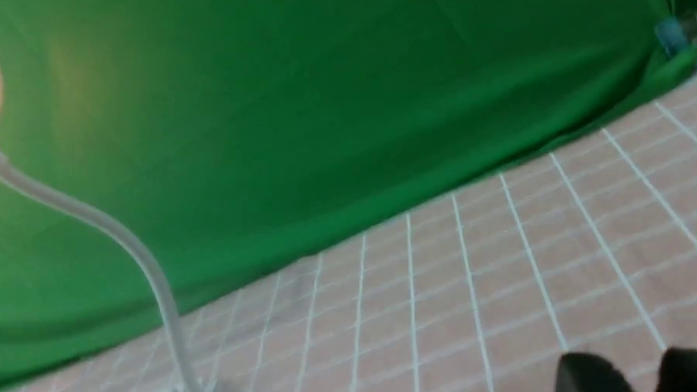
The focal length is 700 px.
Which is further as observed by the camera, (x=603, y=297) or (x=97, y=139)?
(x=97, y=139)

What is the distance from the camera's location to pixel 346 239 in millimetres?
723

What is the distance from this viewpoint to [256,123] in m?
0.699

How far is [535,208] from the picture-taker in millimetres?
577

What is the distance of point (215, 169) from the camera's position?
2.363 ft

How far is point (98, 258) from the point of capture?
780 millimetres

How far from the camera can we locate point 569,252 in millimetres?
496

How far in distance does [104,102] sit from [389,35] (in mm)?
287

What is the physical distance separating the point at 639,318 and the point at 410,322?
0.572 feet

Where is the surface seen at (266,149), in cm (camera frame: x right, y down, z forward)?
(-8.3, -4.6, 70.9)

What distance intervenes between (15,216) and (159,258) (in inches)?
6.30

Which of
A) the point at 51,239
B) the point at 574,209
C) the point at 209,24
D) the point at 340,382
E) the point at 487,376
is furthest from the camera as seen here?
the point at 51,239

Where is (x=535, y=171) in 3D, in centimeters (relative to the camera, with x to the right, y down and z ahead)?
(17.1, -2.3, 63.4)

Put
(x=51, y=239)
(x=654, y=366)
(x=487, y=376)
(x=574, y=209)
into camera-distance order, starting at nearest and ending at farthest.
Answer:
(x=654, y=366) < (x=487, y=376) < (x=574, y=209) < (x=51, y=239)

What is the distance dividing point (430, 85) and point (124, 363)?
0.419 meters

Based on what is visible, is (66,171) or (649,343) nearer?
(649,343)

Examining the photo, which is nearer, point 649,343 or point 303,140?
point 649,343

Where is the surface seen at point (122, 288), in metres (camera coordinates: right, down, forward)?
(-0.251, 0.103, 0.785)

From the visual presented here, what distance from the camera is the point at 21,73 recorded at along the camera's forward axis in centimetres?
69.4

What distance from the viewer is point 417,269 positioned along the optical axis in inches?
23.15

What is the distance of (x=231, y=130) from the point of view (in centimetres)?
70.4

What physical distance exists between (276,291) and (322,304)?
88 millimetres

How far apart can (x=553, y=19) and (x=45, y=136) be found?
0.508 metres
